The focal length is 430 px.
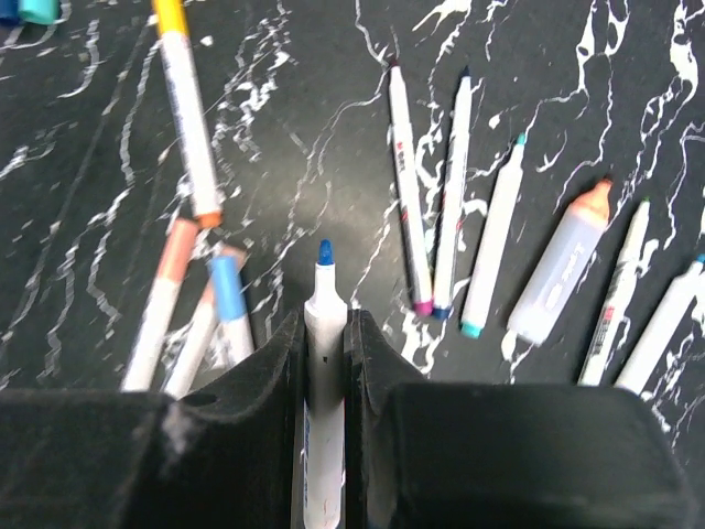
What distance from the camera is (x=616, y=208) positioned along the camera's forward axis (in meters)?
0.250

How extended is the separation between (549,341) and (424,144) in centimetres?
13.4

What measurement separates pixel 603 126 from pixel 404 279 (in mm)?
144

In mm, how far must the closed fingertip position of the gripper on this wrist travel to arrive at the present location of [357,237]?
89

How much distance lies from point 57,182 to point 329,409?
178 millimetres

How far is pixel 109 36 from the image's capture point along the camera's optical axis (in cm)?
20.7

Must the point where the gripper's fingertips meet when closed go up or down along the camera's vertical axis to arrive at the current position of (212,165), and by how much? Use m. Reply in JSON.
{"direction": "up", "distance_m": 0.067}

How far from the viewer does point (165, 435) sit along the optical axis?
33 millimetres

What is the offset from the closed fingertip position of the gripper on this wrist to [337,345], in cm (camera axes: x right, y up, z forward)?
(0.3, -0.6, -2.3)

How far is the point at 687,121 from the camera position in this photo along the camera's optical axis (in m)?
0.252

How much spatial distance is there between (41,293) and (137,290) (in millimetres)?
45

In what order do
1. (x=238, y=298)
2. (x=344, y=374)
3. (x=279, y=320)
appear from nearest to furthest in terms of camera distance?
(x=344, y=374) < (x=238, y=298) < (x=279, y=320)

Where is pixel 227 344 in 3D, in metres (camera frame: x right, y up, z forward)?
(-0.061, -0.037, 0.211)

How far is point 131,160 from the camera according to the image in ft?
0.698

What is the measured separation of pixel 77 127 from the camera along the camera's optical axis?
0.208 m

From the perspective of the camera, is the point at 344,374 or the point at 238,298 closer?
the point at 344,374

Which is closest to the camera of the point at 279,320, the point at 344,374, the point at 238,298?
the point at 344,374

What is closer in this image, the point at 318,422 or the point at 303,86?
the point at 318,422

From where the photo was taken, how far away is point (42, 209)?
0.209m

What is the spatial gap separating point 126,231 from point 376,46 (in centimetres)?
15.9

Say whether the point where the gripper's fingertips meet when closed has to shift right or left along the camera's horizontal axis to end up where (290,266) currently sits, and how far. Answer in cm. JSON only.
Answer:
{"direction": "left", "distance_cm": 2.5}

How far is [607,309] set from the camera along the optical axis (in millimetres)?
245

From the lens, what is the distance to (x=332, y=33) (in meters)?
0.221

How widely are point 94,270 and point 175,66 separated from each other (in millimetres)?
107

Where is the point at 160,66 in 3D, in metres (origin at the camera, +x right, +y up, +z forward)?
(-0.095, 0.099, 0.211)

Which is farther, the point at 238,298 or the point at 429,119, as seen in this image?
the point at 429,119

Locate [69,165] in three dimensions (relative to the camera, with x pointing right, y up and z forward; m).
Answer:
(-0.138, 0.050, 0.209)
